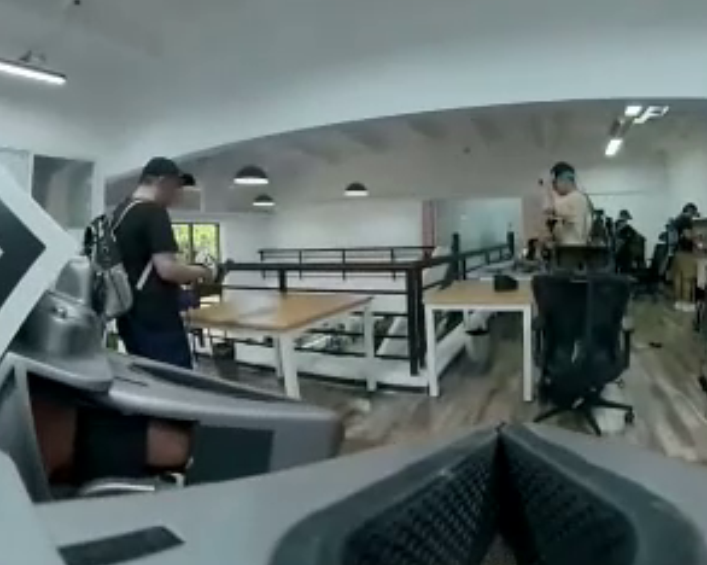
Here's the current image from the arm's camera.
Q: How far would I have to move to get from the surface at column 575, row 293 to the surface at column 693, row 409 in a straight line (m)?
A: ~1.26 m
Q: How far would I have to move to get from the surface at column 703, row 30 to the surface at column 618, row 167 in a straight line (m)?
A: ~3.22 m
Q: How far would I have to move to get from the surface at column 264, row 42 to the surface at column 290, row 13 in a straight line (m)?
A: ~0.35 m
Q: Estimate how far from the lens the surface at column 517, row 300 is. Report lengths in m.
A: ~2.27 m
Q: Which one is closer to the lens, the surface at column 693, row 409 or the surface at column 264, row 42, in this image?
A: the surface at column 693, row 409
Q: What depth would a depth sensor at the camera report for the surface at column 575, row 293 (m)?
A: ~1.50 m
